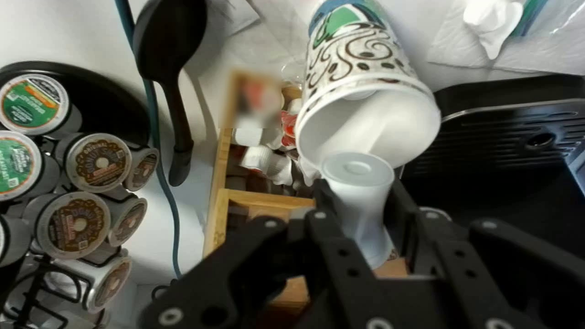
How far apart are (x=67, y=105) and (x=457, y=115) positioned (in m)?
0.344

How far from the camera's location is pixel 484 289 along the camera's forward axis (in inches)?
3.17

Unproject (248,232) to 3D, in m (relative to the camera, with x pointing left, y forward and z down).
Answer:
(0.016, 0.114, 0.023)

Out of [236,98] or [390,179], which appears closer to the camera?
[390,179]

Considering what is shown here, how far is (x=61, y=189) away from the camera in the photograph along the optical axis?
260mm

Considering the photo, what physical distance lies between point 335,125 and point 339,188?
105mm

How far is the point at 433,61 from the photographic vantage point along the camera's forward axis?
1.020 feet

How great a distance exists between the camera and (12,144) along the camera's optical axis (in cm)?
23.3

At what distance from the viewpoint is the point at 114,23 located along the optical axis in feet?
0.896

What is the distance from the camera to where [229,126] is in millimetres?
292

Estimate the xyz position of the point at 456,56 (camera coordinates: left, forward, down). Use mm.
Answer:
(-146, 305, -99)

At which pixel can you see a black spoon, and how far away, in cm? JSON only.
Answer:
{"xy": [169, 60], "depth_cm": 26.7}

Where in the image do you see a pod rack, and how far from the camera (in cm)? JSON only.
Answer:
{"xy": [114, 95], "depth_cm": 32.4}

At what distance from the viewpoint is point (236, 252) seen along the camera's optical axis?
0.337 feet

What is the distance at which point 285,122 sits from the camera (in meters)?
0.327

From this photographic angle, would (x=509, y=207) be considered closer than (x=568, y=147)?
No

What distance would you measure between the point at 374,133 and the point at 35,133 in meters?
0.261

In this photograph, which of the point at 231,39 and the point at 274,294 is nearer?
the point at 274,294

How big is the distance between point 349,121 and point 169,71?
0.501 feet
